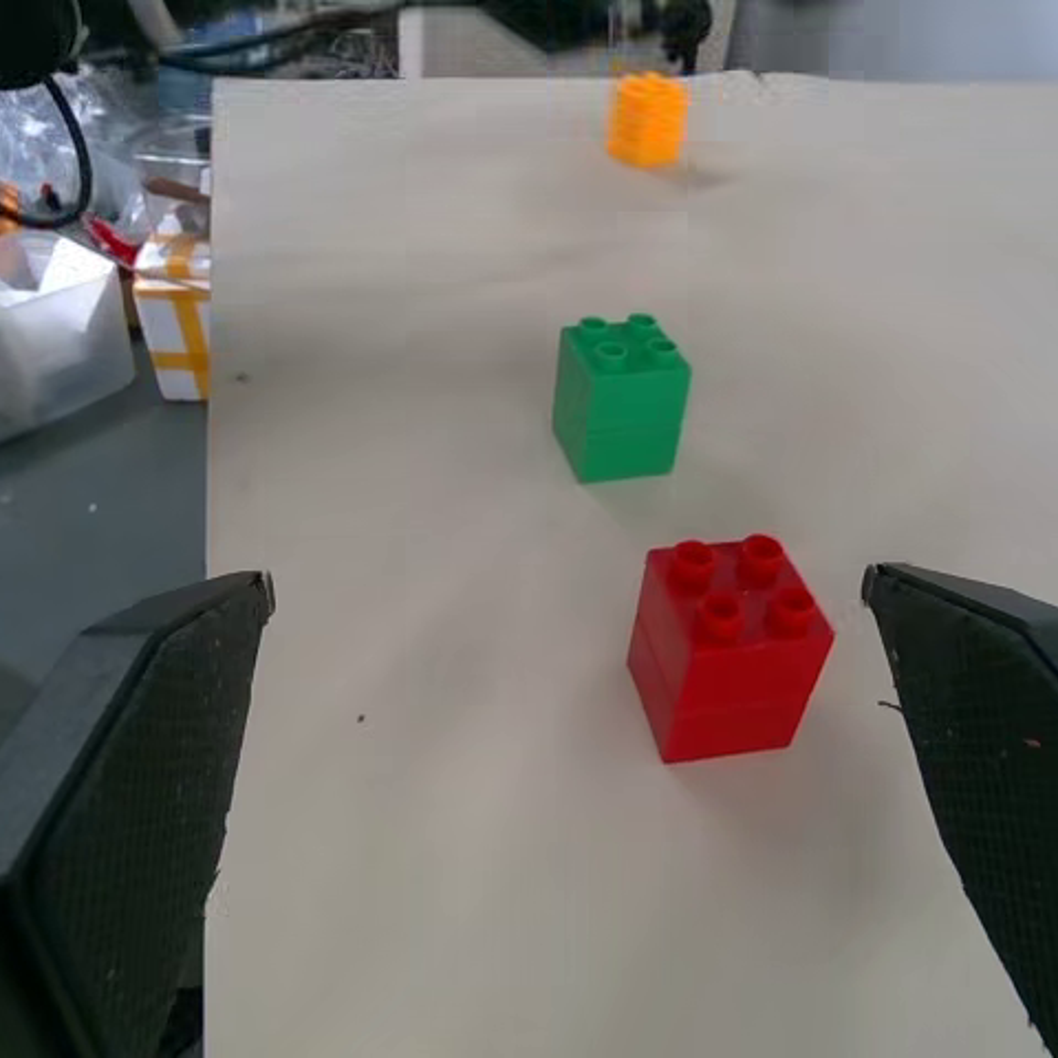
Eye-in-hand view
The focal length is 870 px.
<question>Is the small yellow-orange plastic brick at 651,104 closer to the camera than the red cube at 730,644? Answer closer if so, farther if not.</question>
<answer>farther</answer>
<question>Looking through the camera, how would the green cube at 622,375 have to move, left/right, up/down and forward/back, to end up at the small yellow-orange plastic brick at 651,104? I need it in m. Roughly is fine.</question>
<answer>0.04 to the right, 0.19 up, 0.24 forward</answer>
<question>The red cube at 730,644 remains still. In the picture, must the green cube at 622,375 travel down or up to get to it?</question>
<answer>down</answer>
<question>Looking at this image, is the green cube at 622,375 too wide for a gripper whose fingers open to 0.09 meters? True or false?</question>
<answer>False</answer>
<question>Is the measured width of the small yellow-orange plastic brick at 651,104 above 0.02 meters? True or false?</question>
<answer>True</answer>
